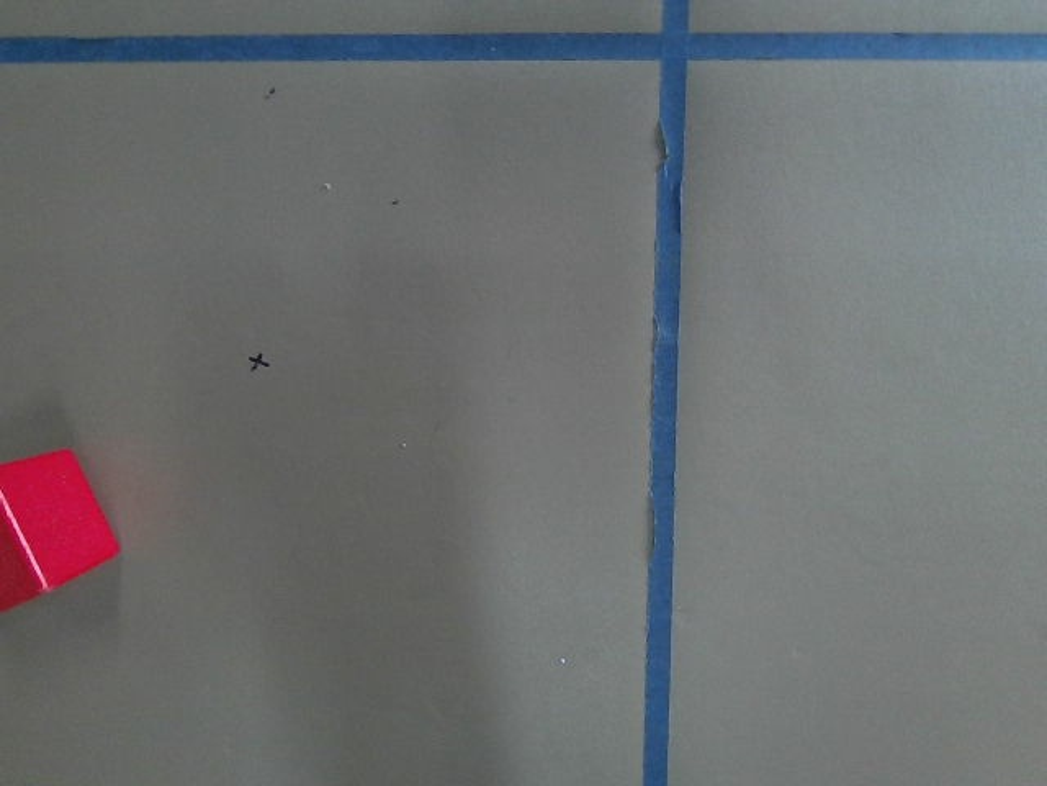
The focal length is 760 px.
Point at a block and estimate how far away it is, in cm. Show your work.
Pixel: (56, 536)
Edges: (11, 463), (62, 583)
Apparent span = sqrt((62 - 11)^2 + (583 - 463)^2) = 130 px
True span ≈ 4.8 cm
Distance = focal length * true span / apparent span = 760 * 4.8 / 130 = 28.1 cm
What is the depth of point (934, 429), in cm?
30.6
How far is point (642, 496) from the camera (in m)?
0.311
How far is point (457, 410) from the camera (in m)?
0.309
